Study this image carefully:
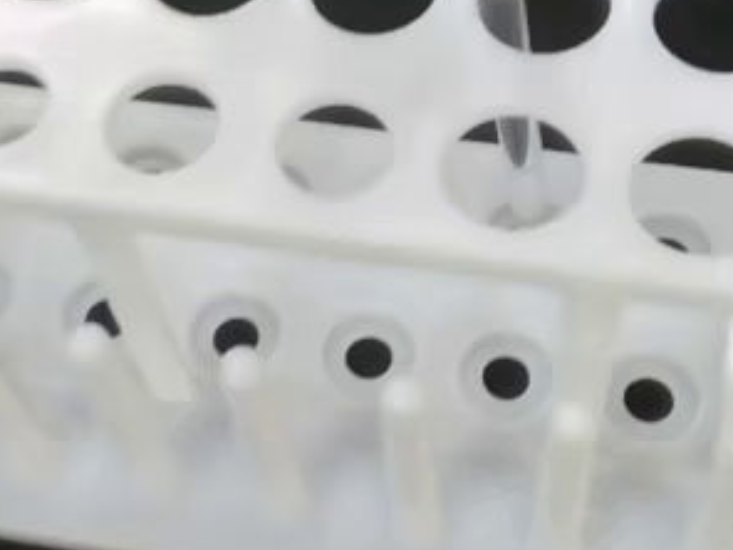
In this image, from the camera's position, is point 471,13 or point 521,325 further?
point 521,325

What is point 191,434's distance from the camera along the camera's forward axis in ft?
1.000

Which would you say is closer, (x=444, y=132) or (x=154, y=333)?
(x=444, y=132)

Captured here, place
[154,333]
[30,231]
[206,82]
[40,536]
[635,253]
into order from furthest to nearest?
[30,231], [40,536], [154,333], [206,82], [635,253]

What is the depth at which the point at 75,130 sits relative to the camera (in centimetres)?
24.3

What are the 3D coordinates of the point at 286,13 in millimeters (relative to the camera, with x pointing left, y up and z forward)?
(13, 44, 251)

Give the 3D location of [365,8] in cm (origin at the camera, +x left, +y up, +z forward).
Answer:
(0.0, 6.4, 36.0)

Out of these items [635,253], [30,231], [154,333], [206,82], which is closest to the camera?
[635,253]

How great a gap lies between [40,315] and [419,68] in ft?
0.390

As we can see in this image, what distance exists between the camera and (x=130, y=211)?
0.235 metres

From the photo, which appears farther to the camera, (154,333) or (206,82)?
(154,333)

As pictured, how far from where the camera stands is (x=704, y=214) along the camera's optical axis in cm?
32.3

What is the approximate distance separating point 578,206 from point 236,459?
10.4 centimetres

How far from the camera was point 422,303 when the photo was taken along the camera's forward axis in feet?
1.034

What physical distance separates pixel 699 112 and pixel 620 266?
3.0cm

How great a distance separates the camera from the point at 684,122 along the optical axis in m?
0.235

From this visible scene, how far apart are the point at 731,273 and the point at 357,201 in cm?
5.7

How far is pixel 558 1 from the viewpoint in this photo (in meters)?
0.344

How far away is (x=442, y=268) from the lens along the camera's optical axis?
0.760ft

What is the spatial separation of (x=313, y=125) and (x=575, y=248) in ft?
0.408

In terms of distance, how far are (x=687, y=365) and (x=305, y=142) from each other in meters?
0.096

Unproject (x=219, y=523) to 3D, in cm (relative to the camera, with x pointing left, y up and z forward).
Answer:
(2.9, -4.9, 29.7)

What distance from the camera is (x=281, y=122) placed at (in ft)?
0.789
